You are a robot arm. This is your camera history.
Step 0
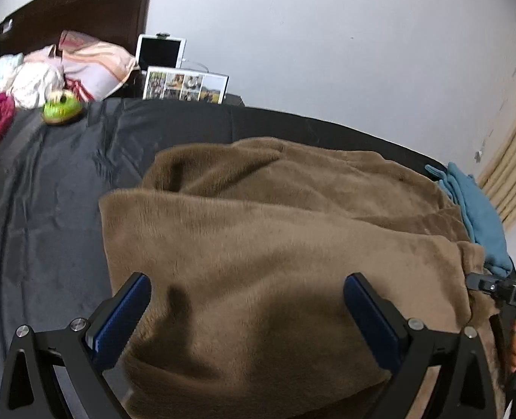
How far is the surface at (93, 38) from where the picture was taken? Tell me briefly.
Looks like 67.0 centimeters.
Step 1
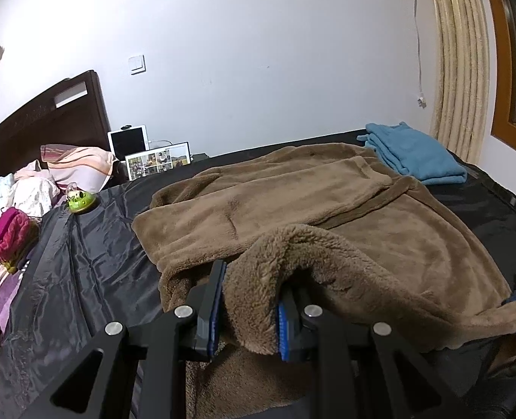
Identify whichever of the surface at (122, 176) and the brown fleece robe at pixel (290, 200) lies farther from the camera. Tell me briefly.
The surface at (122, 176) is farther.
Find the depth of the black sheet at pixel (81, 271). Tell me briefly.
Estimated at 28.8 centimeters.
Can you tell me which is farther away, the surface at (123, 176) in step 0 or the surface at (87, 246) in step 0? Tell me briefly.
The surface at (123, 176) in step 0, I'd say.
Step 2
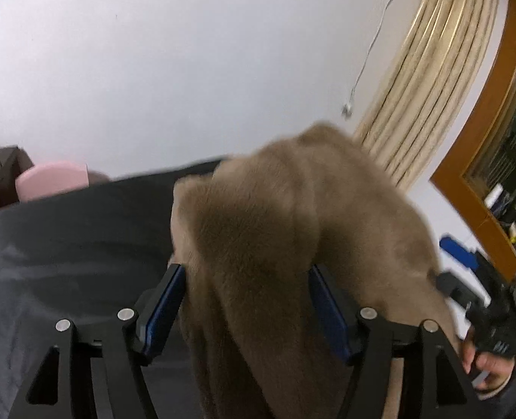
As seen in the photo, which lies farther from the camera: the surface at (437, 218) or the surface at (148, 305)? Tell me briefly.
That would be the surface at (437, 218).
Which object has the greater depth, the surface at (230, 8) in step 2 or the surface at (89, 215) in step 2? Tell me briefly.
the surface at (230, 8) in step 2
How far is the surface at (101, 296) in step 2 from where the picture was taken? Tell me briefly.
19.8 centimeters from the camera.
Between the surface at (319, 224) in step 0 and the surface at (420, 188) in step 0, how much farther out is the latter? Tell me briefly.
Looks like 15.2 centimeters.
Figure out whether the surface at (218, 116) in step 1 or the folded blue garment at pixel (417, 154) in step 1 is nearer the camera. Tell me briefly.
the folded blue garment at pixel (417, 154) in step 1
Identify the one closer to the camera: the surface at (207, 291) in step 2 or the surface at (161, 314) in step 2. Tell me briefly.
The surface at (161, 314) in step 2 is closer.
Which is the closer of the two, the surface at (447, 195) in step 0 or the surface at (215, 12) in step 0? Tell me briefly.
Closer: the surface at (447, 195) in step 0
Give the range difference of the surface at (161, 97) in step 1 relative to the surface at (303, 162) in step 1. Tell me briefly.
The surface at (161, 97) in step 1 is farther by 48.2 centimeters.
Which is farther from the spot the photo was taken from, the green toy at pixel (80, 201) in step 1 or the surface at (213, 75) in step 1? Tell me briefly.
The surface at (213, 75) in step 1, it's more distant.
